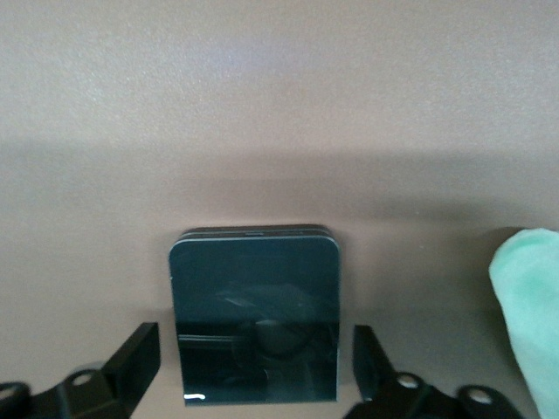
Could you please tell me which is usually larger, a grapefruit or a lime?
A grapefruit
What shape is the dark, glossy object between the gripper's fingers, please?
A rectangle with rounded corners
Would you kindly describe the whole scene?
A dark, glossy object that looks like a phone rests on a plain, pale surface, with reflections showing on its face. Two black gripper fingers reach in from the bottom on either side of it. Part of a light mint-green item is visible at the right edge.
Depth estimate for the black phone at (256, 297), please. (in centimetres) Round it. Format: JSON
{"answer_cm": 14}
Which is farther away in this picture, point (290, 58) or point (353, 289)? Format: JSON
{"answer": "point (353, 289)"}
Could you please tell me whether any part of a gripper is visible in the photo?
Yes, parts of a black gripper are visible along the bottom edge.
